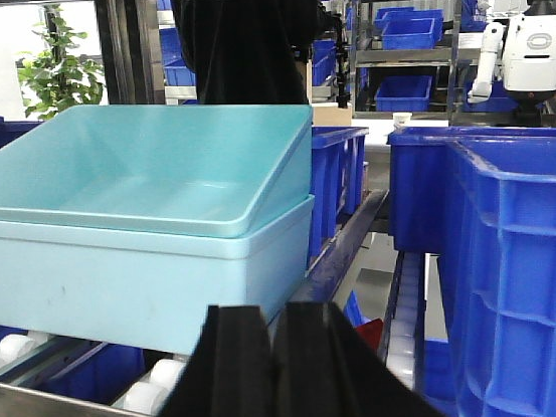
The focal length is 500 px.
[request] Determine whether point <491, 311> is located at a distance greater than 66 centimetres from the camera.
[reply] no
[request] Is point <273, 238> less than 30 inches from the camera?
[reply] yes
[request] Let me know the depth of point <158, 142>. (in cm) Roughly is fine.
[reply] 60 centimetres
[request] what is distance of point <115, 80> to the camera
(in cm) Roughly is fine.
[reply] 90 centimetres
